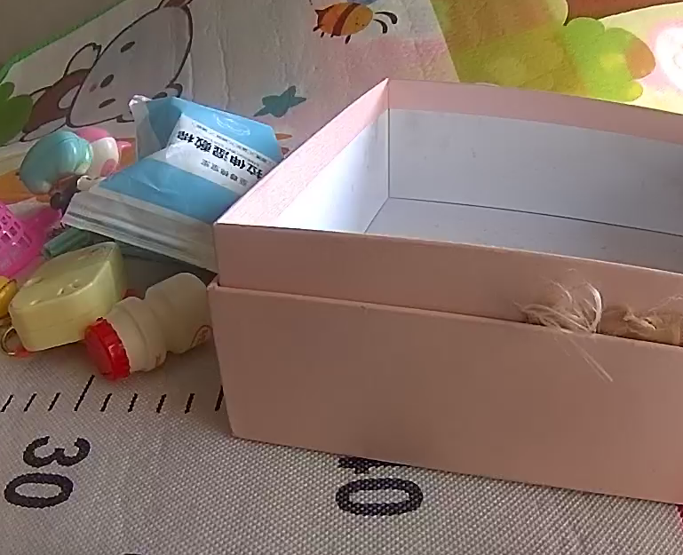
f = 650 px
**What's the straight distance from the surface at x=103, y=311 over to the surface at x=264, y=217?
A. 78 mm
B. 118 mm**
A

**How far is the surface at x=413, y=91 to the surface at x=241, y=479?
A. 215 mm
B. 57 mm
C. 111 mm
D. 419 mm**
A

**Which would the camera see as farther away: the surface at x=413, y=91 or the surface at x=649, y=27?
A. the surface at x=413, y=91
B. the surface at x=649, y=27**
B

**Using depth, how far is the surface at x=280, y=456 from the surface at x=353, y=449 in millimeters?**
22 mm

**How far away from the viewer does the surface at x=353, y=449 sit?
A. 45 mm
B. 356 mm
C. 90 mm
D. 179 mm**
D

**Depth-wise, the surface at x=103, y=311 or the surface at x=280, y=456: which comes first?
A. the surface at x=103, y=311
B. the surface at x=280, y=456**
B

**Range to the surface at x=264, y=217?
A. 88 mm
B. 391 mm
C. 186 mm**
C

